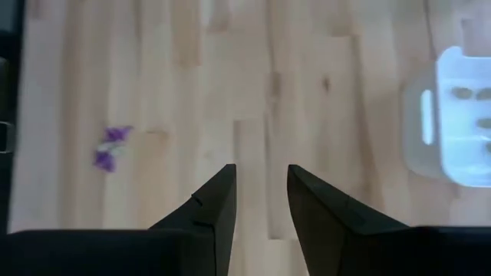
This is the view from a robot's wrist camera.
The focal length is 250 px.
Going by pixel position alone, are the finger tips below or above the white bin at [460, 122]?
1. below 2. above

1

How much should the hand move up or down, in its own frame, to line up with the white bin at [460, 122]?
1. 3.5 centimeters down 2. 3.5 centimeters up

1

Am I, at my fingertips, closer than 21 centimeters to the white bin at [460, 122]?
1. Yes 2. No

2

